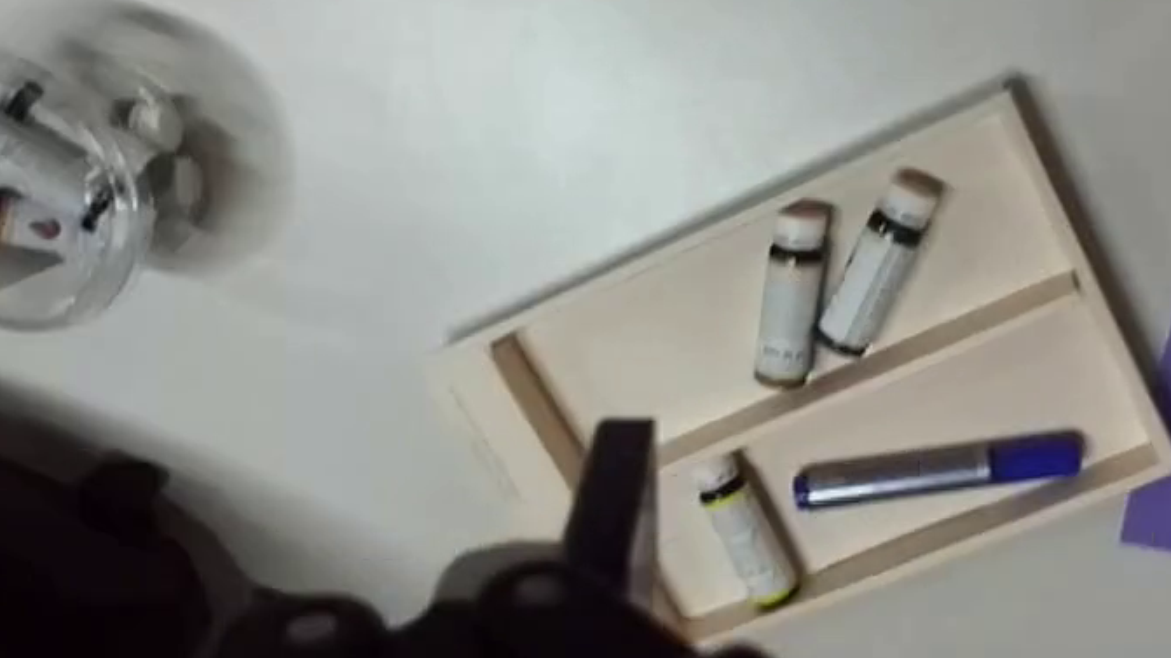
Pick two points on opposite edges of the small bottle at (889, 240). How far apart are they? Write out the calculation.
True size ≈ 8.2 cm
Opposite edges: (839, 351), (921, 173)
Apparent size = sqrt((921 - 839)^2 + (351 - 173)^2) = 196 px
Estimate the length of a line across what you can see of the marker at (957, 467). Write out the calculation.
True size ≈ 13.0 cm
Opposite edges: (792, 489), (1083, 451)
Apparent size = sqrt((1083 - 792)^2 + (489 - 451)^2) = 293 px
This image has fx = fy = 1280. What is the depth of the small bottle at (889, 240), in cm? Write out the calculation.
Depth = focal length * true size / apparent size = 1280 * 8.2 / 196 = 53.6 cm
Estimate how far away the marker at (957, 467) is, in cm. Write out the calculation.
Depth = focal length * true size / apparent size = 1280 * 13.0 / 293 = 56.8 cm
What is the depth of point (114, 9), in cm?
56.3
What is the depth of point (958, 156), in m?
0.535
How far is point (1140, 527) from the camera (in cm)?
58.3
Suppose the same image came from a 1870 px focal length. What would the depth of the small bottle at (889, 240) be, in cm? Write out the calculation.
Depth = focal length * true size / apparent size = 1870 * 8.2 / 196 = 78.2 cm
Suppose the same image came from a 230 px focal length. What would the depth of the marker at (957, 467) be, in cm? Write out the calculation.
Depth = focal length * true size / apparent size = 230 * 13.0 / 293 = 10.2 cm
